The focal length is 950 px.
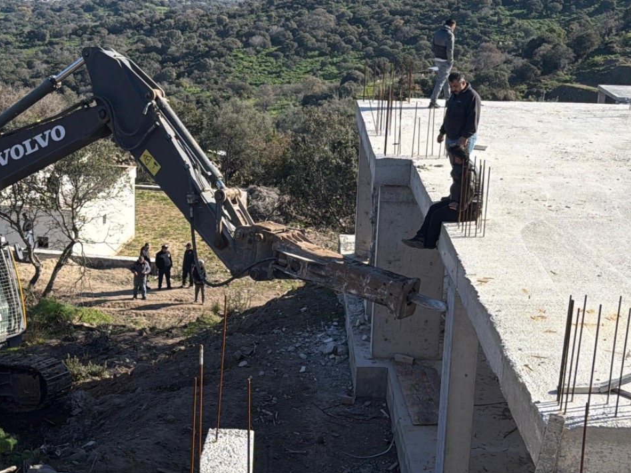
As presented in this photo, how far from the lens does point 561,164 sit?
481 inches

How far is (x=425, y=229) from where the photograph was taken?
31.2 feet

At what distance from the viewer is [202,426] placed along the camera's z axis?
11.3m

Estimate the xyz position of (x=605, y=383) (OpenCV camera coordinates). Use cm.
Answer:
(173, 88, 568)

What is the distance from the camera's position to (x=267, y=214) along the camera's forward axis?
1184 inches

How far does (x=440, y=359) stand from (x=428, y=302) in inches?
169

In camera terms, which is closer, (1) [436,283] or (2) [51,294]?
(1) [436,283]

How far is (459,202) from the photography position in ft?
30.1

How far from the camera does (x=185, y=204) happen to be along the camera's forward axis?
9919 millimetres

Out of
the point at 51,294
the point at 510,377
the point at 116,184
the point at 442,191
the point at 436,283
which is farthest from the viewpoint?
the point at 116,184

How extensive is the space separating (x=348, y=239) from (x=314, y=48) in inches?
1659

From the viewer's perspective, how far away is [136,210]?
32672mm

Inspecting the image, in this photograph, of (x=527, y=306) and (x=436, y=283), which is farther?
(x=436, y=283)

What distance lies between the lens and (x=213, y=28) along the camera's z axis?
65.7 m

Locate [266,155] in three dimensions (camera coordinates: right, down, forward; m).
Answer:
(-1.85, -3.10, 36.30)

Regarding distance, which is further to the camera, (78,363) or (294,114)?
(294,114)

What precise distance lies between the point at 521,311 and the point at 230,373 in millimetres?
7468

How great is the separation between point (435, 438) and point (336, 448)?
5.06 ft

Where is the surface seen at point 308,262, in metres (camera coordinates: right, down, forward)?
(-0.07, 0.24, 8.94)

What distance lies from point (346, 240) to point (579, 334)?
1101 cm

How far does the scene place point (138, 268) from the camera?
2183cm

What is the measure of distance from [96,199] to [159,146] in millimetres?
14626

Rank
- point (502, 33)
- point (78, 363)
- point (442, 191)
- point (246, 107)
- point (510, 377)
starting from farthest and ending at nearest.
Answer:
1. point (502, 33)
2. point (246, 107)
3. point (78, 363)
4. point (442, 191)
5. point (510, 377)
